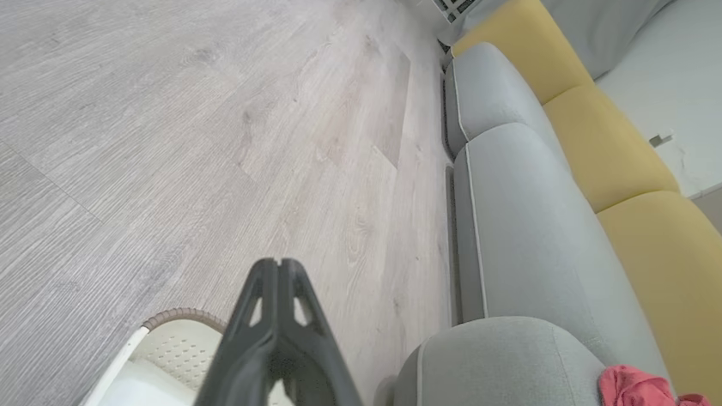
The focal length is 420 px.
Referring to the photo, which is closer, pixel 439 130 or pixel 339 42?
pixel 339 42

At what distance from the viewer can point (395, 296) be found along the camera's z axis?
105.5 cm

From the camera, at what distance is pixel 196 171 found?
727 millimetres

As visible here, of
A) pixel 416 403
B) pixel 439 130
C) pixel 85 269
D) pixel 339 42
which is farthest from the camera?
pixel 439 130

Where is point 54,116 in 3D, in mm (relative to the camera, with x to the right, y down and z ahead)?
(-449, -131, 554)

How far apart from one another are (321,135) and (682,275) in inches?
53.11

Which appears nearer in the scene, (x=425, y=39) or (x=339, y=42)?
(x=339, y=42)

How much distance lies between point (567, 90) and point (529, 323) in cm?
270.9

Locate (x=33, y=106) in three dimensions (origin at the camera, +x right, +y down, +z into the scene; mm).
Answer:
(-470, -143, 536)

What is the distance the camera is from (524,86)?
2508 mm

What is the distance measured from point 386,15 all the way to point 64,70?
7.713ft

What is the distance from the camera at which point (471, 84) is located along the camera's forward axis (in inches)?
93.21

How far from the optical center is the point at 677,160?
8.174 ft

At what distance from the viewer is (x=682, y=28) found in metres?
3.355

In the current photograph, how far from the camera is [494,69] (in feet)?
7.817

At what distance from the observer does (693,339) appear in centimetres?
139.1

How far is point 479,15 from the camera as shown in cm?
368.2

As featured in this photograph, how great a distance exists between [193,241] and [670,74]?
3449 millimetres

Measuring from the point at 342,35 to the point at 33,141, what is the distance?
1477 mm

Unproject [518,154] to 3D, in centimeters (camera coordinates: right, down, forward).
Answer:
(55.8, -17.2, 163.0)

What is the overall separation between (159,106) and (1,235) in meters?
0.385

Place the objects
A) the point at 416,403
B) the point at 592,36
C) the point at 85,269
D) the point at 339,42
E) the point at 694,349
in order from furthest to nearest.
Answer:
1. the point at 592,36
2. the point at 339,42
3. the point at 694,349
4. the point at 416,403
5. the point at 85,269
